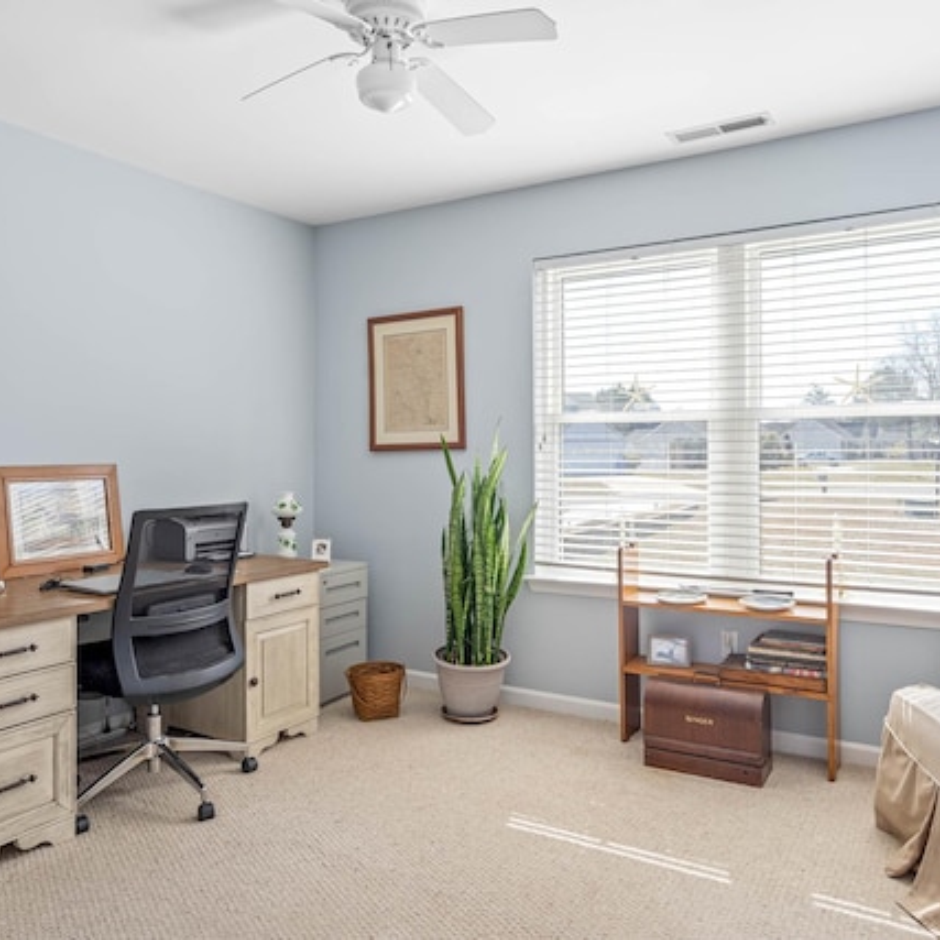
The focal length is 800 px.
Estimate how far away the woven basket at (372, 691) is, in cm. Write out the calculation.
Edges: (376, 661), (376, 721)
Real size ≈ 28.4 cm
Apparent size = 721 - 661 = 60 px
Distance = focal length × real size / apparent size = 800 × 28.4 / 60 = 378.7 cm
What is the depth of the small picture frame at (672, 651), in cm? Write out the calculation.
Edges: (647, 655), (691, 655)
Real size ≈ 18.6 cm
Apparent size = 691 - 647 = 44 px
Distance = focal length × real size / apparent size = 800 × 18.6 / 44 = 338.2 cm
